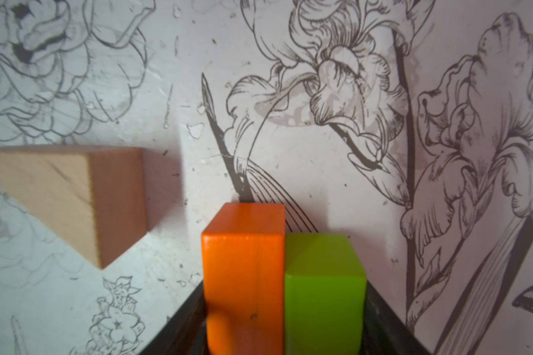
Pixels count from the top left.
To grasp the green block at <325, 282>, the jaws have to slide right.
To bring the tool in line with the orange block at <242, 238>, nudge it left.
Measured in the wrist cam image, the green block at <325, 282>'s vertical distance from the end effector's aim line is 2 centimeters up.
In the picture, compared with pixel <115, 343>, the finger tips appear higher.
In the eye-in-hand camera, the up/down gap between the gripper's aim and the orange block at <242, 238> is 3 centimeters up.
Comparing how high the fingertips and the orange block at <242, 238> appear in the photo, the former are lower.
